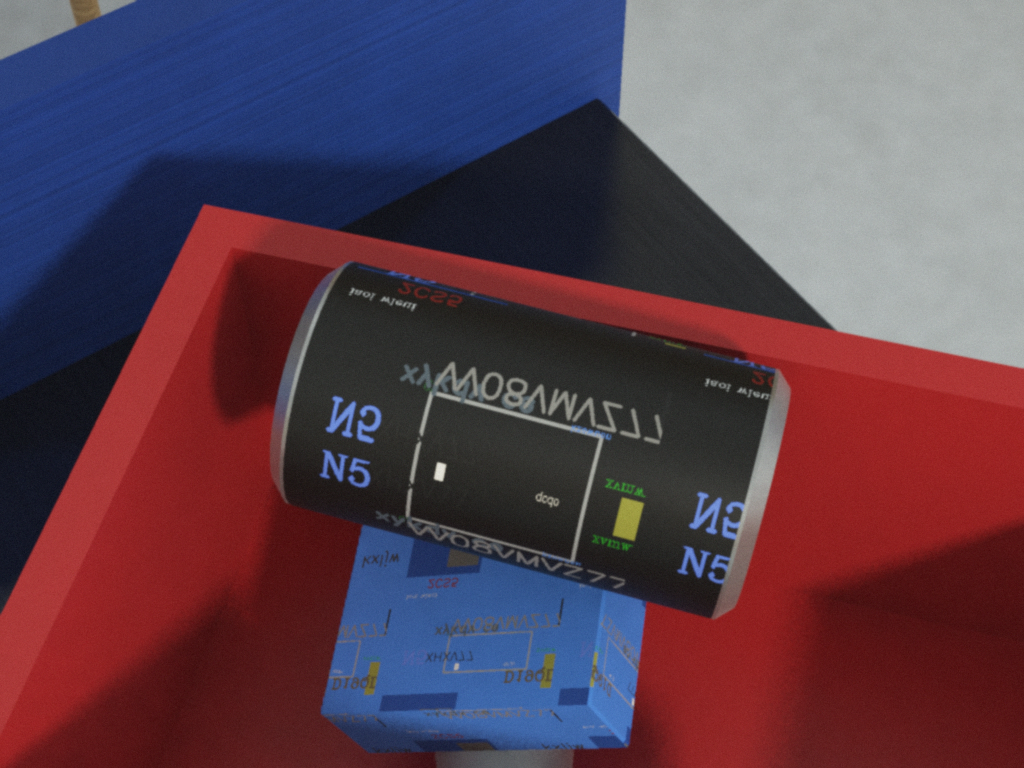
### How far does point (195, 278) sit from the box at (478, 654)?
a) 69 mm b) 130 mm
b

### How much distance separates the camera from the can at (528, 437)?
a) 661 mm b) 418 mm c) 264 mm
b

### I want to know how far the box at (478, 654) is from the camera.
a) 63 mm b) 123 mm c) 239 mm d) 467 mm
d

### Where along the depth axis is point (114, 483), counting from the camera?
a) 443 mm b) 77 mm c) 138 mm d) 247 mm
a

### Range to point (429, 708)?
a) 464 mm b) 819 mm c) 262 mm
a

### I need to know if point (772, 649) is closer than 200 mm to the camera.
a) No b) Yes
a

